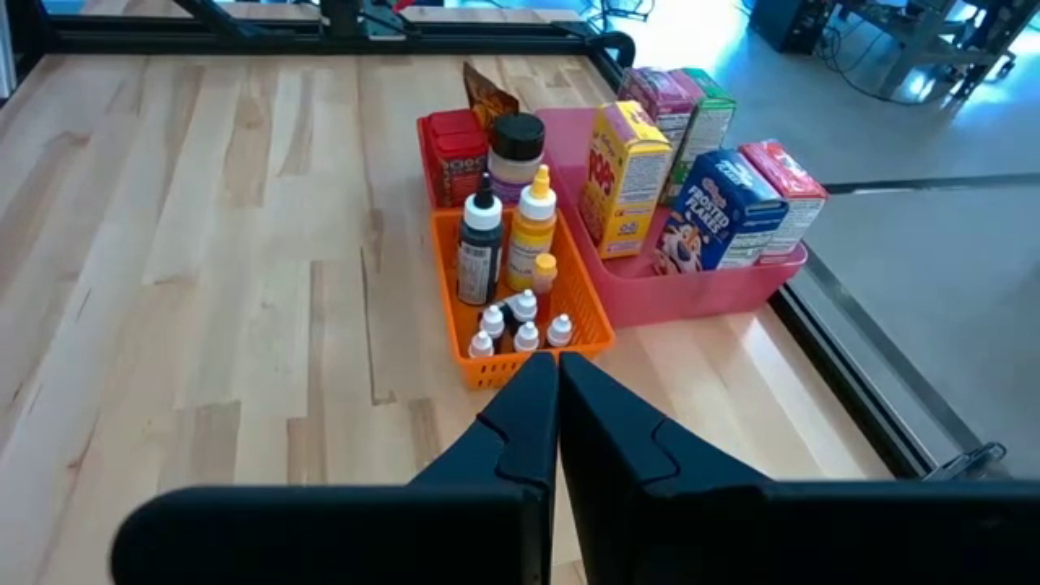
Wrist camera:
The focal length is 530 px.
Prompt: To push the red carton at (803, 192) off the farther of the photo's left and right edges, which side of it do I poke, right or left?
A: left
B: right
Response: B

Prompt: Which half of the photo, left or right, would you crop off to keep the blue carton at (727, 208)?
A: right
B: left
Response: B

